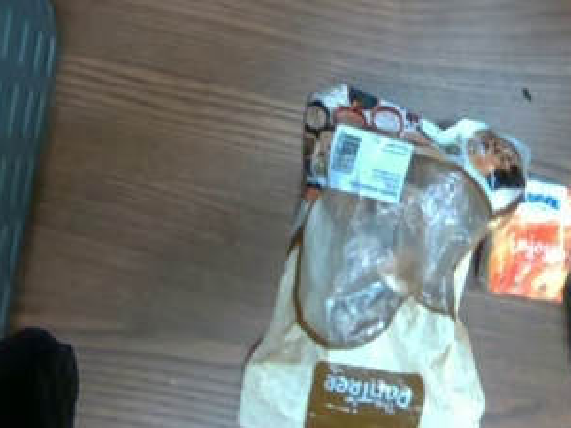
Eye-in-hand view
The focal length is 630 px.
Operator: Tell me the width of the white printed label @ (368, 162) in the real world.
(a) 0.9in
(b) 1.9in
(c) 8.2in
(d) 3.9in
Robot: b
